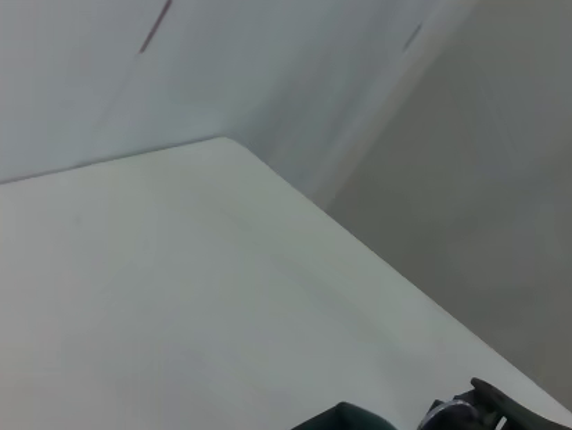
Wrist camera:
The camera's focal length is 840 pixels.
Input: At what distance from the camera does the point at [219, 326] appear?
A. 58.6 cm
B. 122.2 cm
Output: A
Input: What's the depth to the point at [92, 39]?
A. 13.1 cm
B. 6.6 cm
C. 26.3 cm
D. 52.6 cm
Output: D
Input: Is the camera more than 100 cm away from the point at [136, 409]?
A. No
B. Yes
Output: A
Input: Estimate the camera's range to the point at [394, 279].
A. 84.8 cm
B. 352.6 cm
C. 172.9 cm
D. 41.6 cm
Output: A
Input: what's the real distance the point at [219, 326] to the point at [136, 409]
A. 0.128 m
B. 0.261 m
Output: A
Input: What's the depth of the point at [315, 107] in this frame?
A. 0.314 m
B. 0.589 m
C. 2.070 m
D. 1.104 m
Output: D
